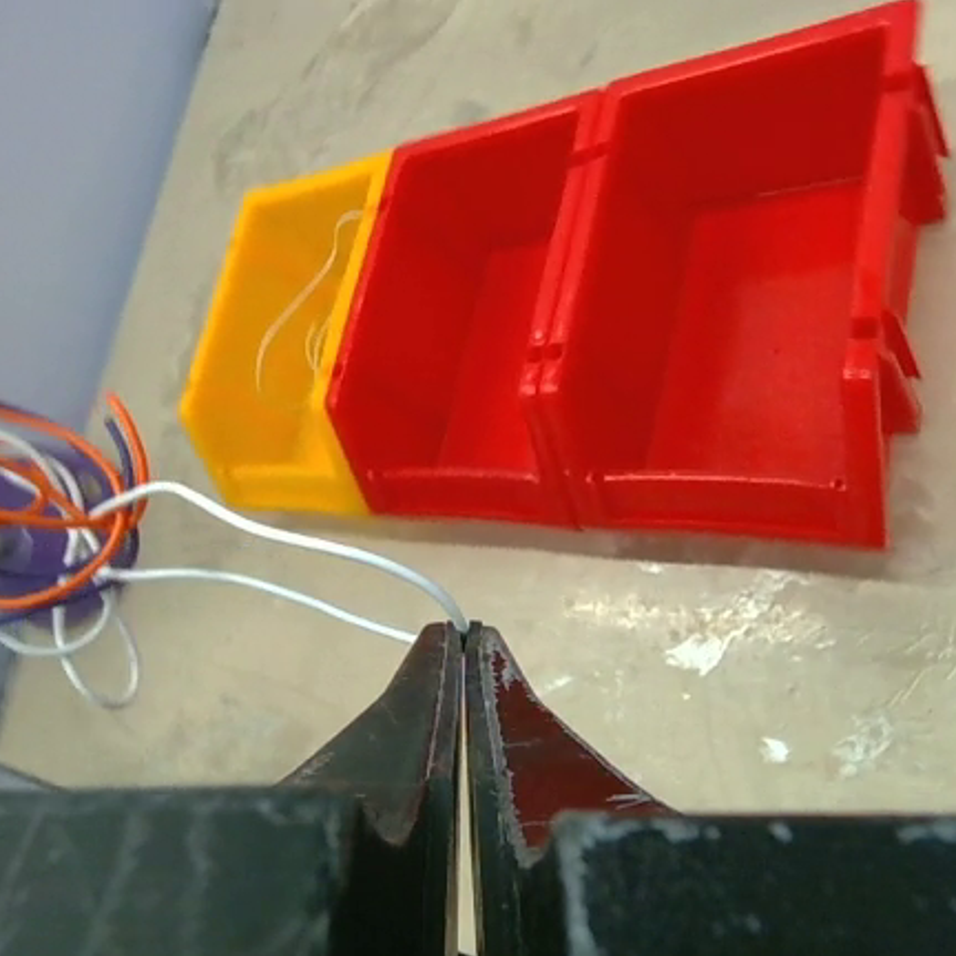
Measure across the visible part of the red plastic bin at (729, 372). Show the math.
True size ~ 18.0 cm
Opposite edges: (721, 532), (757, 45)
Size in pixels = sqrt((757 - 721)**2 + (532 - 45)**2) = 488 px
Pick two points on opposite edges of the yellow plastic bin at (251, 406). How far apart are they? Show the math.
True size ~ 18.1 cm
Opposite edges: (270, 507), (290, 182)
Size in pixels = sqrt((290 - 270)**2 + (507 - 182)**2) = 326 px
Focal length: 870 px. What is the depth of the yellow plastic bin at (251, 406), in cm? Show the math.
Distance = focal length * true size / size in pixels = 870 * 18.1 / 326 = 48.3 cm
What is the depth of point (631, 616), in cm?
37.1
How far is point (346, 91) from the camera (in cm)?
62.3
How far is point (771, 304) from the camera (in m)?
0.37
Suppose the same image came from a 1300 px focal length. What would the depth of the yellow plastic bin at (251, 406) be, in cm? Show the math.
Distance = focal length * true size / size in pixels = 1300 * 18.1 / 326 = 72.2 cm
